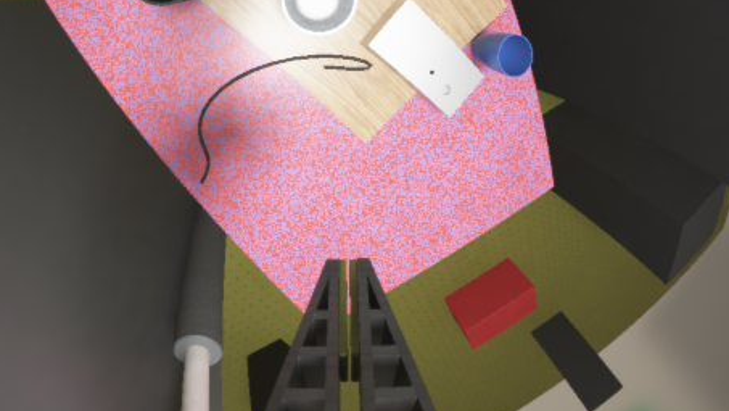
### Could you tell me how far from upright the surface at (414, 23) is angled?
about 90 deg

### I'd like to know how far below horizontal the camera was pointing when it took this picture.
about 56 deg

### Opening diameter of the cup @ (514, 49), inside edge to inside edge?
about 5 cm

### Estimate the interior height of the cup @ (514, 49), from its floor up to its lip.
about 7 cm

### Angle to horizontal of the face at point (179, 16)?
about 0 deg

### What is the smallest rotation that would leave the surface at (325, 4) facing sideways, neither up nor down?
about 88 deg

